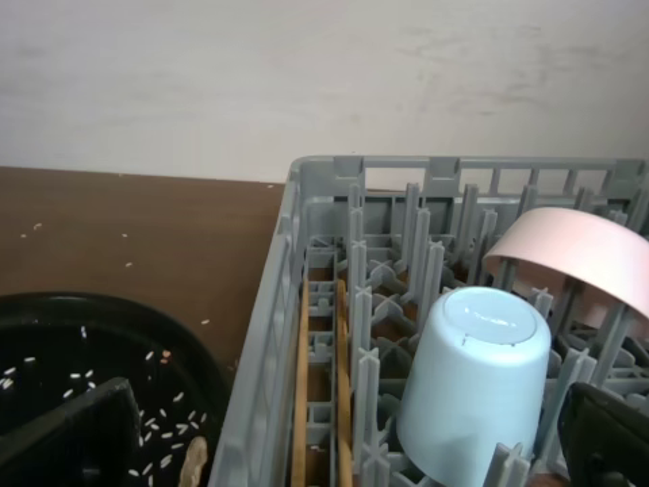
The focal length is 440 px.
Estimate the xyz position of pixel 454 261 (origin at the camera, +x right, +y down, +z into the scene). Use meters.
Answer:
(0.134, 0.019, 0.446)

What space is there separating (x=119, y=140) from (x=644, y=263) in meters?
0.671

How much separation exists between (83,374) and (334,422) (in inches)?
7.68

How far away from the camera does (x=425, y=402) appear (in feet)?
0.727

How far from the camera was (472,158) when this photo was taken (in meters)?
0.448

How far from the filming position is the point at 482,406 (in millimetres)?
200

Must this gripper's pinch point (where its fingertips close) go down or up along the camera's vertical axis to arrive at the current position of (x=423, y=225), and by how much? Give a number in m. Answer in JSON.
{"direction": "up", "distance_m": 0.049}

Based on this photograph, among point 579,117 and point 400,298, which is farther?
point 579,117

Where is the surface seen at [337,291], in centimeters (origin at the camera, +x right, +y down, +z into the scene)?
(1.2, 4.2, 38.6)

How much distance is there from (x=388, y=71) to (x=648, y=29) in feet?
1.001

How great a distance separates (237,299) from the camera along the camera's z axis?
41.7 cm

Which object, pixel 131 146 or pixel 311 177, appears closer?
pixel 311 177

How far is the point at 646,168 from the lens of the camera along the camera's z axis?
439 millimetres

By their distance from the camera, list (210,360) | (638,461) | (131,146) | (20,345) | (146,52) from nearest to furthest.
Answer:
1. (638,461)
2. (210,360)
3. (20,345)
4. (146,52)
5. (131,146)

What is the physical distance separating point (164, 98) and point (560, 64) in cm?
52.8

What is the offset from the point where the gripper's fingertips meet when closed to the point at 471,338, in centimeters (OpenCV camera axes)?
(6.3, 0.9, 10.3)

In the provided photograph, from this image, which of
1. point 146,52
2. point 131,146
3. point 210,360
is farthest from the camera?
point 131,146

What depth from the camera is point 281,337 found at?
0.262m

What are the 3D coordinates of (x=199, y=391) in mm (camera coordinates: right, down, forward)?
(-87, 104, 310)

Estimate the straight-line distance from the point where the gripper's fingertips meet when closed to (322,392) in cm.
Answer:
21.9

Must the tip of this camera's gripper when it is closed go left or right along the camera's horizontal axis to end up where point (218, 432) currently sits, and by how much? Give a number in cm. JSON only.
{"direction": "left", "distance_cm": 7.1}

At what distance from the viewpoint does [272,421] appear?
0.734ft

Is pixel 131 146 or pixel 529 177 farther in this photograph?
pixel 131 146

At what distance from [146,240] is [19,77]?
35.7 centimetres

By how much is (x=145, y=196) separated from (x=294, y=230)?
0.352m

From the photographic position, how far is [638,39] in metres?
0.499

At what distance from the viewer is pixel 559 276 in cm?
31.9
